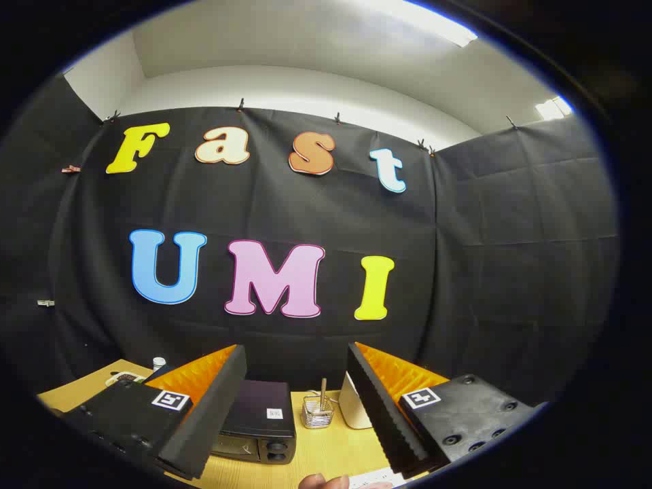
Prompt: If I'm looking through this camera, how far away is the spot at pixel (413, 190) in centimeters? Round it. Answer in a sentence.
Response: The z-distance from the camera to the spot at pixel (413, 190) is 104 cm.

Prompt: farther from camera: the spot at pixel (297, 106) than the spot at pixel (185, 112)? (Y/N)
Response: Y

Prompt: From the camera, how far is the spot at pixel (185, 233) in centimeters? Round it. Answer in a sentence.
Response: The distance from the camera to the spot at pixel (185, 233) comes out to 70 cm.

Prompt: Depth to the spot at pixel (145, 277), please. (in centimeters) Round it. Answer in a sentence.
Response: The depth of the spot at pixel (145, 277) is 62 cm.

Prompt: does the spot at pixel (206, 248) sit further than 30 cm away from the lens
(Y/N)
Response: Y

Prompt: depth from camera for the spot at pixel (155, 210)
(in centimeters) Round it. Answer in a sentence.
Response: The image puts the spot at pixel (155, 210) at a depth of 67 cm.

